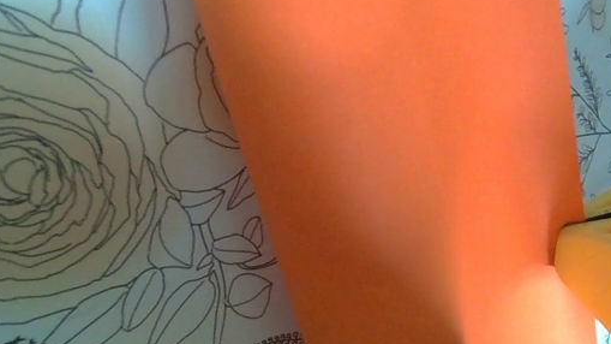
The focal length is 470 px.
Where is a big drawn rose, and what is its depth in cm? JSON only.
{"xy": [71, 188], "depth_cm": 7.0}
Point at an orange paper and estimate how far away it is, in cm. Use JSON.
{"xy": [390, 57], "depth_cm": 8.9}
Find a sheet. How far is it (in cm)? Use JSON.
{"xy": [115, 207], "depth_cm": 7.4}
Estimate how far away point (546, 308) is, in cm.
13.2
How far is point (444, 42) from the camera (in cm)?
9.9
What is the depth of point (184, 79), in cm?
7.8
